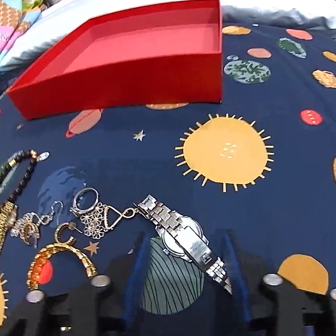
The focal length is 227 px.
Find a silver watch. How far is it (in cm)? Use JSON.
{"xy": [182, 240], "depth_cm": 12.1}
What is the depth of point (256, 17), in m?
0.312
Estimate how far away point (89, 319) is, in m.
0.056
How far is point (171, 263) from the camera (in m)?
0.124
